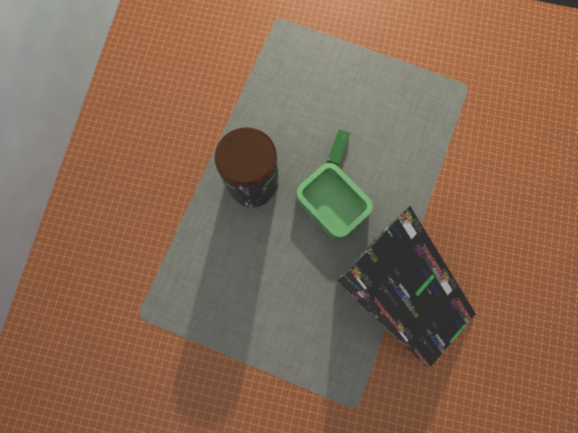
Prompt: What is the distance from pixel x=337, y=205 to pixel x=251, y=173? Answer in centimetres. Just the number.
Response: 15.5

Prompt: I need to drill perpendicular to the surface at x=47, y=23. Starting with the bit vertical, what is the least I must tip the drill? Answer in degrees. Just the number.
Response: 90

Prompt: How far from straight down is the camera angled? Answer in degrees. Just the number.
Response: 13

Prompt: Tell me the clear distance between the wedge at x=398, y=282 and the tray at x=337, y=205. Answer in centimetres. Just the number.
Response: 2.9

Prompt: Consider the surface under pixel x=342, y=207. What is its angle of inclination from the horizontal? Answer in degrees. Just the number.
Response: 0

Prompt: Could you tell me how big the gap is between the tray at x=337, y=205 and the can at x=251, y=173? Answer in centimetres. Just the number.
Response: 2.8

